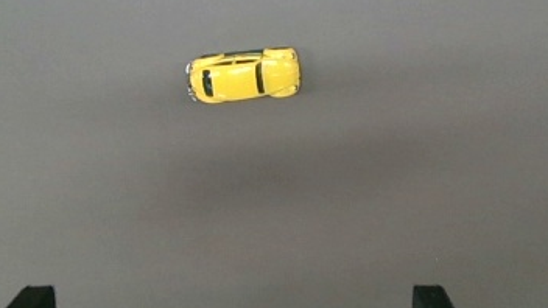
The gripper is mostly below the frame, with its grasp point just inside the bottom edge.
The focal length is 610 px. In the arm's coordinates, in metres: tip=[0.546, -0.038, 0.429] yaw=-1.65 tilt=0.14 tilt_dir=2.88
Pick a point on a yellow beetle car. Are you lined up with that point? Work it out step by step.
Yellow beetle car: at (243, 77)
Spot straight below the gripper: (274, 30)
Error right in the image ≈ -0.029 m
Error up in the image ≈ -0.038 m
Image right, in the arm's axes = (cos(yaw), sin(yaw)) = (cos(-1.65), sin(-1.65)) = (-0.079, -0.997)
Image up, in the arm's axes = (-sin(yaw), cos(yaw)) = (0.997, -0.079)
Move = error right × image right + error up × image up = -0.029 × (-0.079, -0.997) + (-0.038) × (0.997, -0.079) = (-0.036, 0.032) m
New position = tip + move = (0.546, -0.038) + (-0.036, 0.032) = (0.510, -0.006) m
Distance to move = √((-0.036)² + 0.032²) = 0.048 m
Lined up (within 0.02 m)? 0.048 ≥ 0.02, so no
